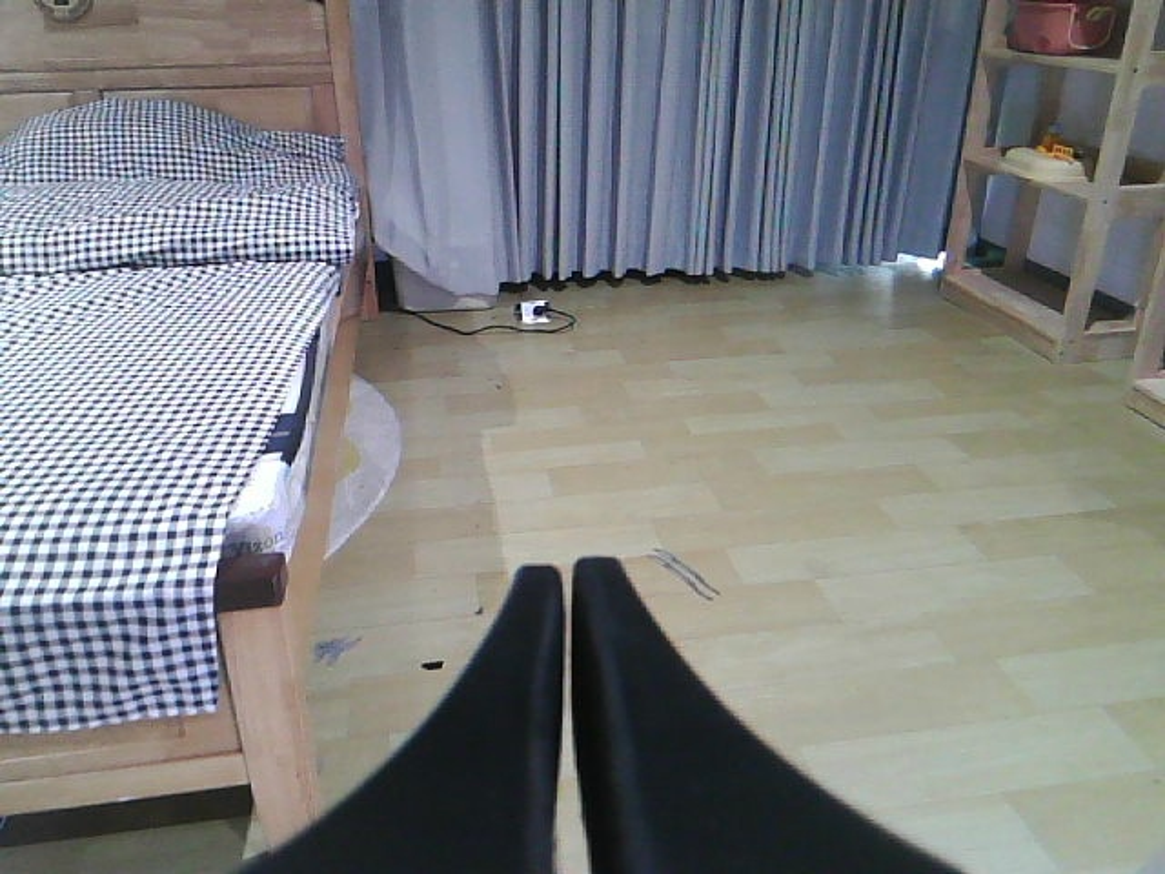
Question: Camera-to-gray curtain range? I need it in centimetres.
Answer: In camera coordinates, the gray curtain has a depth of 281.1 centimeters.

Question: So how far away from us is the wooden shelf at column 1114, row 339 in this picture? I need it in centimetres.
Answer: The wooden shelf at column 1114, row 339 appears at a camera distance of 267.0 centimeters.

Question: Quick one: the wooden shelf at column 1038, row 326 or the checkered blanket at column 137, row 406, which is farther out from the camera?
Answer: As for the checkered blanket at column 137, row 406 and the wooden shelf at column 1038, row 326, the farther away is the wooden shelf.

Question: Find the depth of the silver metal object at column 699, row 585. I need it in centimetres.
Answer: Seen from the camera, the silver metal object at column 699, row 585 lies at a depth of 155.9 centimeters.

